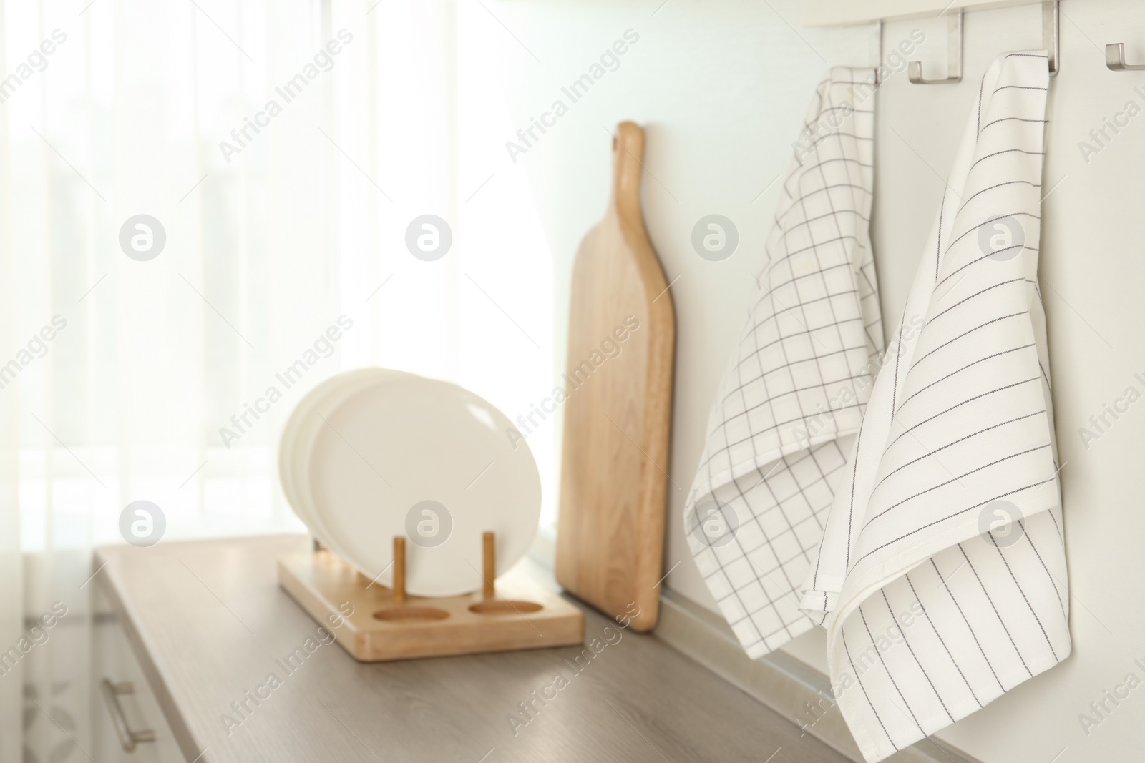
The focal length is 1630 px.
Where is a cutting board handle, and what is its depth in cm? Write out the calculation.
Pixel: (627, 171)
Endpoints: (627, 121), (627, 221)
Span in the image = 221 - 121 = 100 px
Real span: about 9.9 cm
Distance from the camera = focal length * real span / span in the image = 1630 * 9.9 / 100 = 161.4 cm
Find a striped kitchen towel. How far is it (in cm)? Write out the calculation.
Pixel: (793, 379)
Endpoints: (748, 653), (858, 72)
Span in the image = sqrt((858 - 748)^2 + (653 - 72)^2) = 591 px
Real span: about 46.4 cm
Distance from the camera = focal length * real span / span in the image = 1630 * 46.4 / 591 = 128.0 cm
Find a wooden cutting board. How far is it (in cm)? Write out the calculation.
Pixel: (618, 407)
Endpoints: (612, 613), (625, 122)
Span in the image = sqrt((625 - 612)^2 + (613 - 122)^2) = 491 px
Real span: about 48.9 cm
Distance from the camera = focal length * real span / span in the image = 1630 * 48.9 / 491 = 162.3 cm
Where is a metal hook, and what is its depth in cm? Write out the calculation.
Pixel: (950, 56)
Endpoints: (925, 84), (961, 8)
Span in the image = sqrt((961 - 925)^2 + (84 - 8)^2) = 84 px
Real span: about 6.1 cm
Distance from the camera = focal length * real span / span in the image = 1630 * 6.1 / 84 = 118.4 cm
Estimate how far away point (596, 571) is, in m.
1.653
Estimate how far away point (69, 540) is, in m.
1.869
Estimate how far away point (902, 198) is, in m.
1.260
